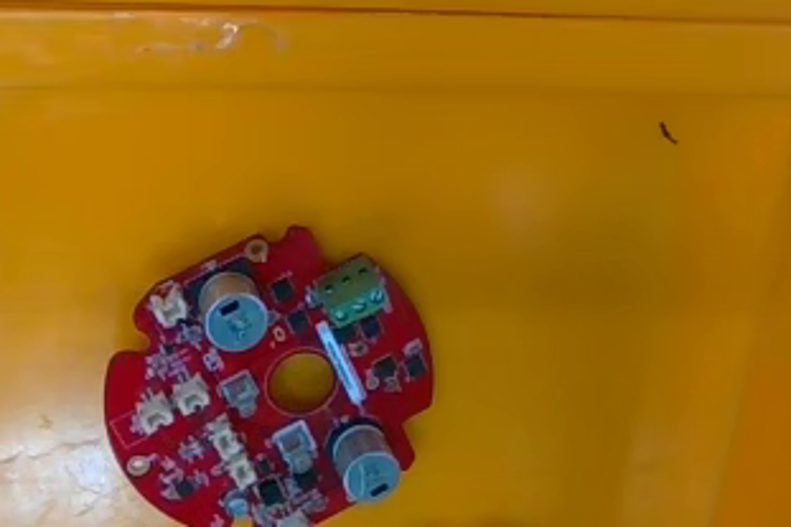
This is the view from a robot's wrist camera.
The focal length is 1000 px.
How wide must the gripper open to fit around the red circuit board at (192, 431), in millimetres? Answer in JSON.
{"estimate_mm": 91}

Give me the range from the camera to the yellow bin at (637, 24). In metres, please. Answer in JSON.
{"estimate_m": 0.19}

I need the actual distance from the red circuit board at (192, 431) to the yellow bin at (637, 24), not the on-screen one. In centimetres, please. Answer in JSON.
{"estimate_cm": 16}

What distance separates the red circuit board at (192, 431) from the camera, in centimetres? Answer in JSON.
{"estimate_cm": 27}

